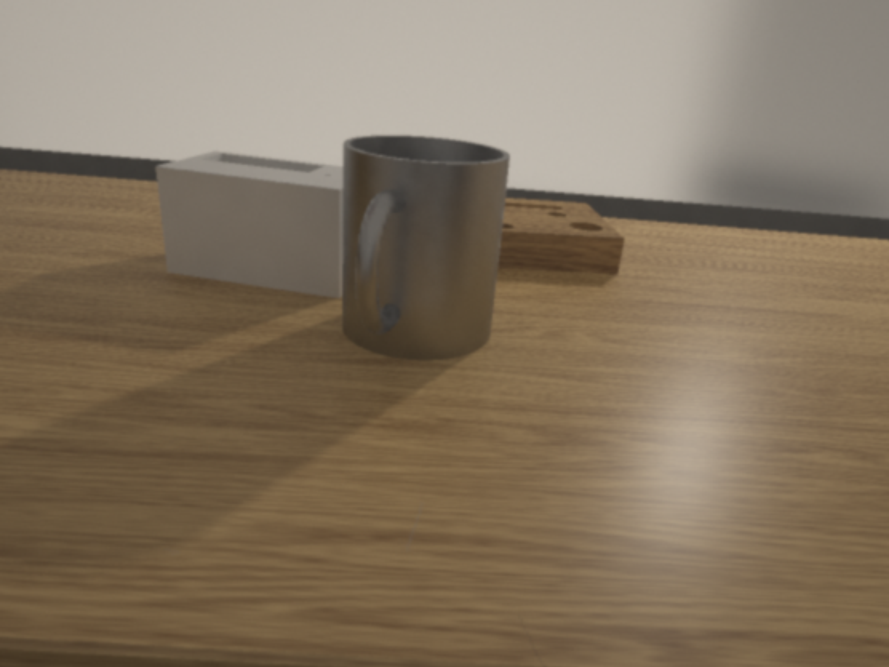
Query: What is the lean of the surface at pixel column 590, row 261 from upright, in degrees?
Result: 0
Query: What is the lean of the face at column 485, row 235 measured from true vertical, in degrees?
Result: 0
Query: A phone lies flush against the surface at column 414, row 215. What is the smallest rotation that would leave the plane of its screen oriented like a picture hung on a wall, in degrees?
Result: 0
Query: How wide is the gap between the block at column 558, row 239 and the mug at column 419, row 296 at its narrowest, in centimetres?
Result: 8
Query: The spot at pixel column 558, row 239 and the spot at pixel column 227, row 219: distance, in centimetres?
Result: 23
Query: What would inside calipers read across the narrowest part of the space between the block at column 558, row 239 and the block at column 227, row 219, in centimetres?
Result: 6
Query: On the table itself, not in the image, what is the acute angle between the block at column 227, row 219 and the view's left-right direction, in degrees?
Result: 12
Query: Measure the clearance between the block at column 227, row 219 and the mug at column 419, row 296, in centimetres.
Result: 2
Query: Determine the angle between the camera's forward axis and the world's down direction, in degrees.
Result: 66
